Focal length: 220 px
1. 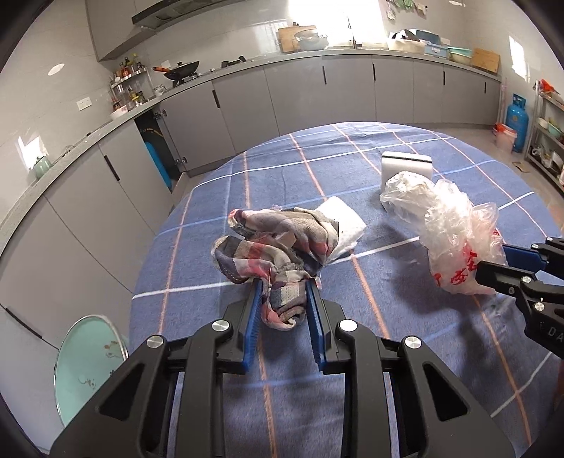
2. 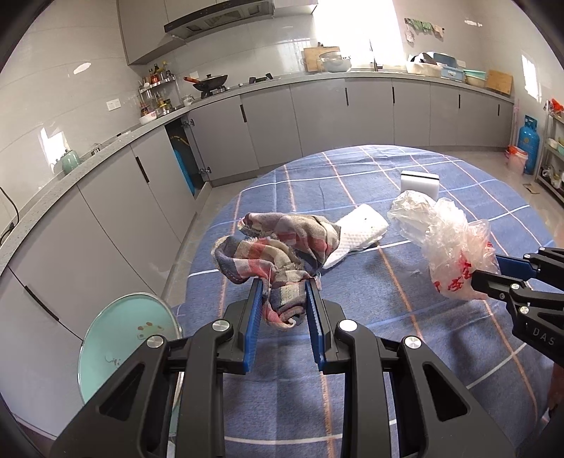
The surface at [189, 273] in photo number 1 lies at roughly 8 inches from the camera.
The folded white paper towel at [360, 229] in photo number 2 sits 9 inches from the camera.
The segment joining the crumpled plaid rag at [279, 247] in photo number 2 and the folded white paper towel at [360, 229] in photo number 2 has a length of 6 inches.
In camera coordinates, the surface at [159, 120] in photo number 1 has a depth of 53 inches.
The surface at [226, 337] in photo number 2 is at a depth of 3 inches.
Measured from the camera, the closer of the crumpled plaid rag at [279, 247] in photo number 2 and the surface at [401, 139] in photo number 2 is the crumpled plaid rag at [279, 247] in photo number 2.
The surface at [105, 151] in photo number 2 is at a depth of 24 inches.
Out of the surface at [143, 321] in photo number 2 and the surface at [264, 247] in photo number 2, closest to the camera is the surface at [264, 247] in photo number 2.
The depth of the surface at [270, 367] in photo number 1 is 5 inches.
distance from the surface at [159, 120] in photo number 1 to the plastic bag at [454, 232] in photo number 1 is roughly 73 inches
